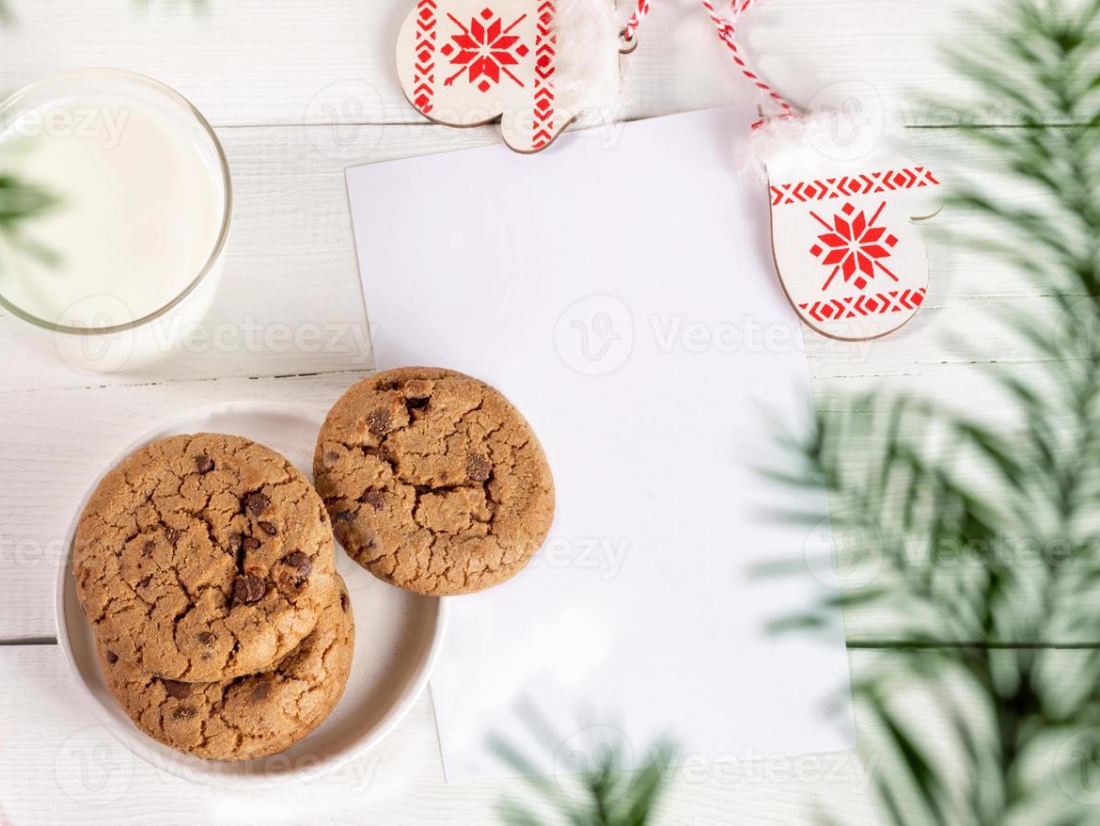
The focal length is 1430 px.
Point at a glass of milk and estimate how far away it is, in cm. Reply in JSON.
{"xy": [98, 213], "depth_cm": 38.2}
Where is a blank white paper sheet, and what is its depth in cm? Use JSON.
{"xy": [623, 440], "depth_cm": 42.3}
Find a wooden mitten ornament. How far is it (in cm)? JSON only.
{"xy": [511, 55], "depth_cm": 43.2}
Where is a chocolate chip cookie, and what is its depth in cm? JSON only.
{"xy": [203, 558], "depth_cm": 36.6}
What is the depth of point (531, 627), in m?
0.415
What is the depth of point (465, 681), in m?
0.413
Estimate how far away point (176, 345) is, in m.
0.424
